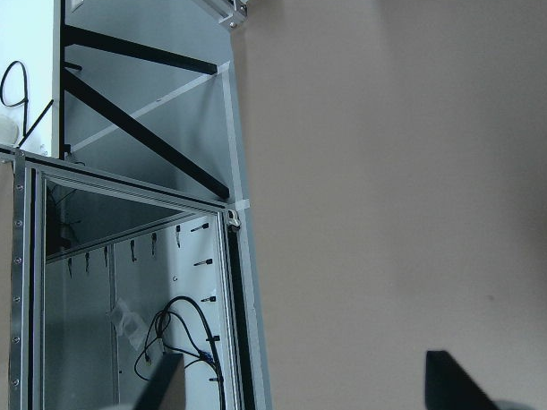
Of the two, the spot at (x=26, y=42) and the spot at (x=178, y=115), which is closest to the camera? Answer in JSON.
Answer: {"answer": "spot at (x=26, y=42)"}
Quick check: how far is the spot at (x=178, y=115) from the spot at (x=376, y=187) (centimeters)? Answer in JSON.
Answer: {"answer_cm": 144.0}
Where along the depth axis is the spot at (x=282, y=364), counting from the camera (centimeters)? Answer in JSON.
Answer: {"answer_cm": 48.0}
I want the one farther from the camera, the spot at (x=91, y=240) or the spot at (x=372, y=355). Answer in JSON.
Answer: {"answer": "spot at (x=91, y=240)"}
